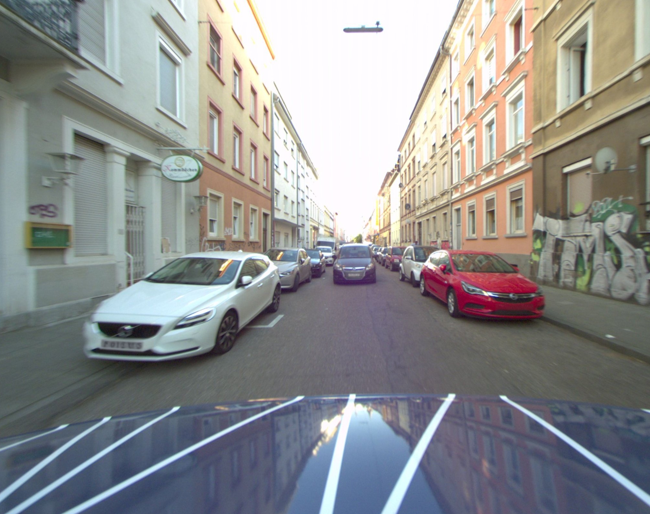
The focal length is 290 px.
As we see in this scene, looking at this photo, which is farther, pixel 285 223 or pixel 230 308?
pixel 285 223

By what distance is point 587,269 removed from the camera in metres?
7.24

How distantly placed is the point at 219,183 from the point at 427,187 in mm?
18613

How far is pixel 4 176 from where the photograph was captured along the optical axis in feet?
17.1

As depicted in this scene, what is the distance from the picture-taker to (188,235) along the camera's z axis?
1037cm

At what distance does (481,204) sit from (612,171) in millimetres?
7986

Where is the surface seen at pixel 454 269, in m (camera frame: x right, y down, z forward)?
(3.00, 0.28, 6.52)

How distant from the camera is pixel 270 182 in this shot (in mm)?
19662

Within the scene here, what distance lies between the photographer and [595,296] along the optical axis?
22.8 ft

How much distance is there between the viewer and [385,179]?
181ft

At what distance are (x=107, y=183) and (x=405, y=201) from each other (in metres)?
32.6

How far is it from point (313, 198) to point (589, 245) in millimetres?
33657

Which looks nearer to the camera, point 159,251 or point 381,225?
point 159,251

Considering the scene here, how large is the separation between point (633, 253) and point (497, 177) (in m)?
7.02

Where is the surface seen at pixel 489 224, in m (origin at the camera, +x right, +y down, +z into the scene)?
(7.94, -1.55, 13.33)

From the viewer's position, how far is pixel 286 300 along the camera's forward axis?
367 inches

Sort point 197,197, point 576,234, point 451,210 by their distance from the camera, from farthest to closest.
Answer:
1. point 451,210
2. point 197,197
3. point 576,234

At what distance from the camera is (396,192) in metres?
44.4

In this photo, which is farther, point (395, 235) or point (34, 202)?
point (395, 235)

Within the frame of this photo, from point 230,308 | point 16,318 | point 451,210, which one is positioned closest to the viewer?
point 230,308

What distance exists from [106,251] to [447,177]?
18525mm

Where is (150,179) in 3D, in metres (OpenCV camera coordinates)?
(-4.75, -2.14, 8.55)

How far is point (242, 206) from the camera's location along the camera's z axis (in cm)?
1497
